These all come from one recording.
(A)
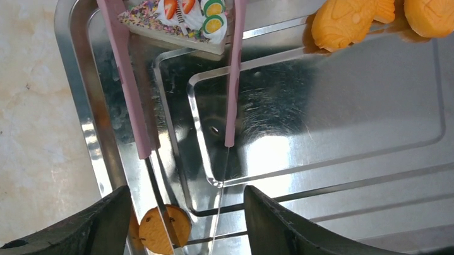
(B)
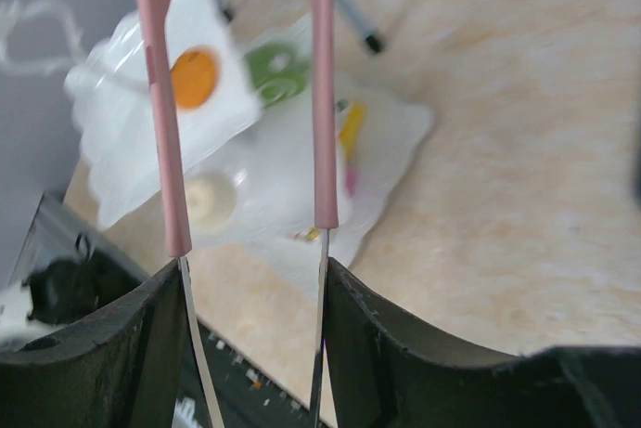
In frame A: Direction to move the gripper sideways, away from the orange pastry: left.
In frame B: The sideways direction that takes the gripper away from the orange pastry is right.
